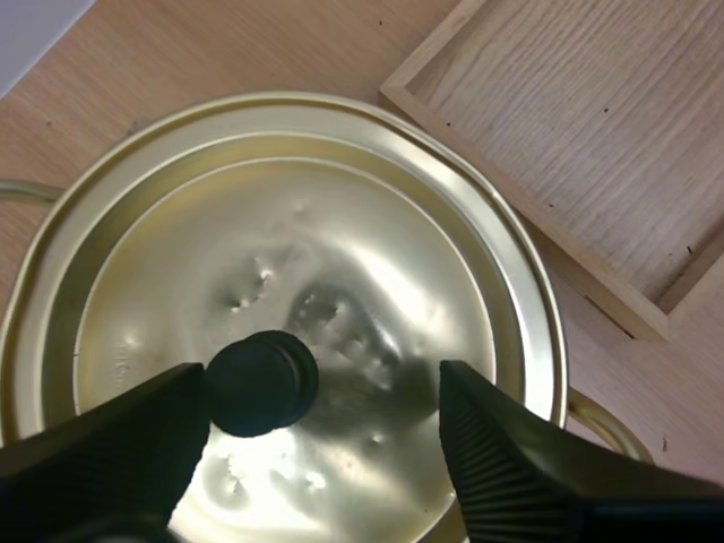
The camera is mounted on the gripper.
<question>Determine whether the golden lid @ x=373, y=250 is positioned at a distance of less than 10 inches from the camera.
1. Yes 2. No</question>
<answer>1</answer>
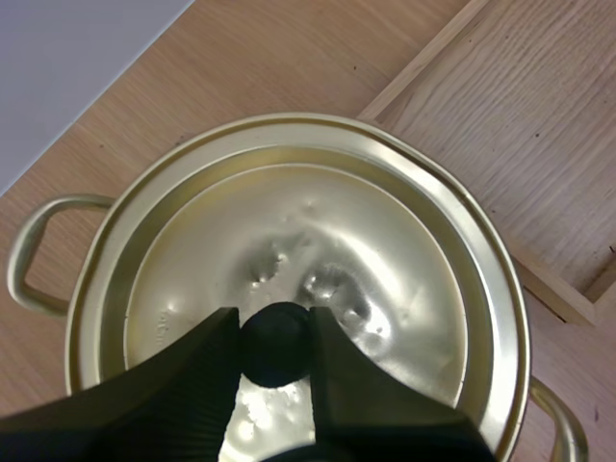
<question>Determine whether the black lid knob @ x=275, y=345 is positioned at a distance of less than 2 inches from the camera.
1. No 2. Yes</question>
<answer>1</answer>
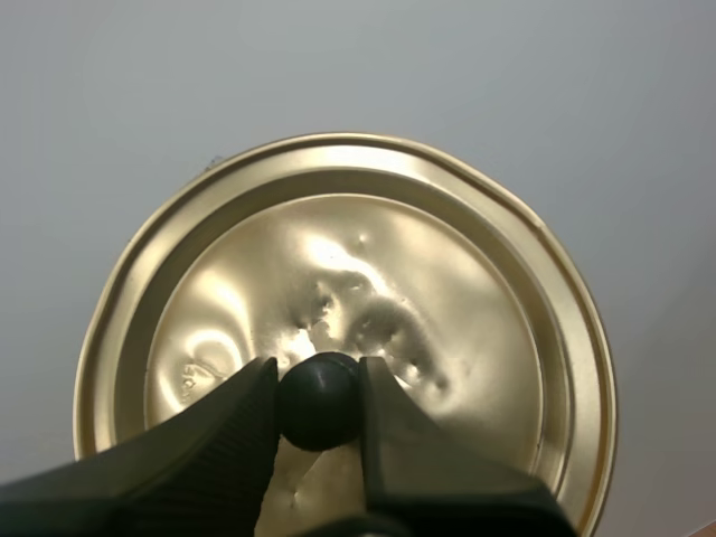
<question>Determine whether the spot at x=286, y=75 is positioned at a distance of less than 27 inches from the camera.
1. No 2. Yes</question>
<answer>2</answer>
